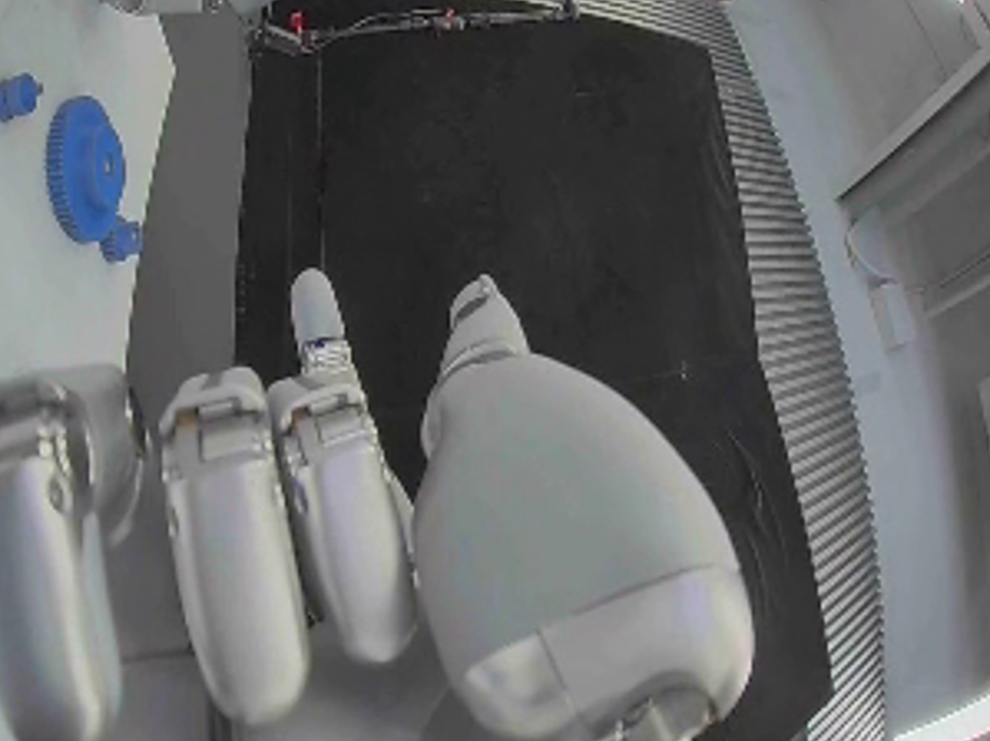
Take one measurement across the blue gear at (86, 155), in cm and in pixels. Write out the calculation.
Real size ≈ 6.0 cm
Edge pixels: (86, 97), (86, 243)
Apparent size = 243 - 97 = 146 px
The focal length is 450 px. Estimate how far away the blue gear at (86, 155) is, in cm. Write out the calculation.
Depth = focal length * real size / apparent size = 450 * 6.0 / 146 = 18.5 cm
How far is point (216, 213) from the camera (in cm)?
45.5
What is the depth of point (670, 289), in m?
1.108
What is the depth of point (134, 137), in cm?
24.3
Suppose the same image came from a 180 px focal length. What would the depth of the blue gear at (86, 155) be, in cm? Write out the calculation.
Depth = focal length * real size / apparent size = 180 * 6.0 / 146 = 7.4 cm
